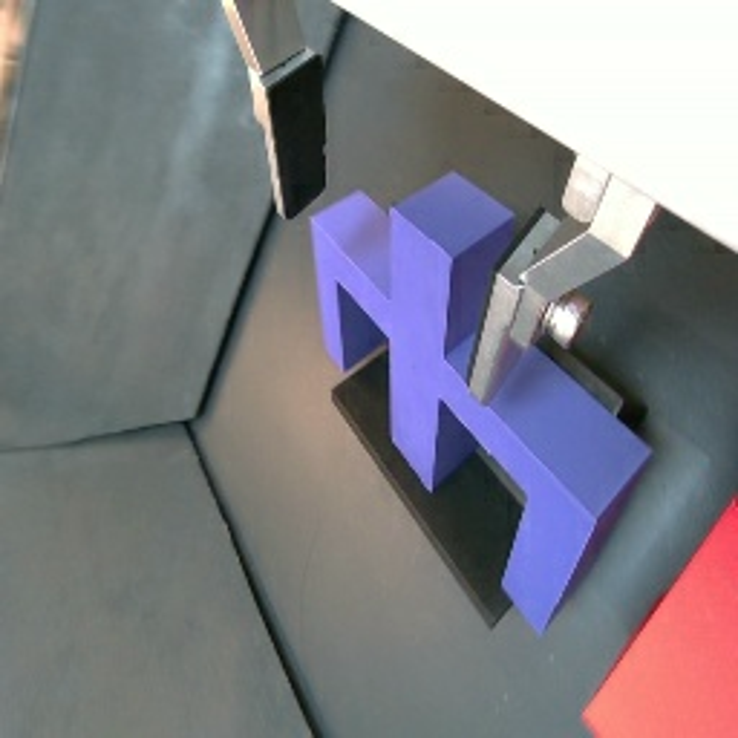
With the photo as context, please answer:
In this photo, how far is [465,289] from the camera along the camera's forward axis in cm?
15.2

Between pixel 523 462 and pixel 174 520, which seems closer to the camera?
pixel 523 462

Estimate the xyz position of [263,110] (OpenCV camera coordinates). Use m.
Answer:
(-0.030, -0.060, 0.140)

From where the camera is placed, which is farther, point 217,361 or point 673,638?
point 217,361

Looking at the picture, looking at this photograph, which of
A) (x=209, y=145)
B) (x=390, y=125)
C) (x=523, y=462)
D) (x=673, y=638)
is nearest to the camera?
(x=673, y=638)

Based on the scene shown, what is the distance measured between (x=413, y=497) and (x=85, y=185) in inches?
12.60

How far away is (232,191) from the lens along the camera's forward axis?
344 mm

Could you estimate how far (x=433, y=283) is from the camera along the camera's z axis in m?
0.152

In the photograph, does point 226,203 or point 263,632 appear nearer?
point 263,632

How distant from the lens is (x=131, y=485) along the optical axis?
385 mm

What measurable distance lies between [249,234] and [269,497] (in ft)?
0.500

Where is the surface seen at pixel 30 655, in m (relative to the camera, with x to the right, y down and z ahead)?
(-0.237, 0.155, 0.320)

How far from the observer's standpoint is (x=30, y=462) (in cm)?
40.8

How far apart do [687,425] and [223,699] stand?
289 millimetres

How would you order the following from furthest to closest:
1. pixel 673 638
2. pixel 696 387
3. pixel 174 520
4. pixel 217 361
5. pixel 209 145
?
pixel 217 361
pixel 174 520
pixel 209 145
pixel 696 387
pixel 673 638

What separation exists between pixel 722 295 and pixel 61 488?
1.531 feet

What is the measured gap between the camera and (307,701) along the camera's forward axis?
0.294 meters

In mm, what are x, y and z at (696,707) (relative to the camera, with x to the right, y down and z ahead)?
(86, 65, 115)

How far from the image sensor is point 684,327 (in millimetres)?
177

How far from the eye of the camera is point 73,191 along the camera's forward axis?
354mm

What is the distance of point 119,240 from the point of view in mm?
360

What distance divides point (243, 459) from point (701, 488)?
0.294m

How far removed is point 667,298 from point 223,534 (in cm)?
31.4
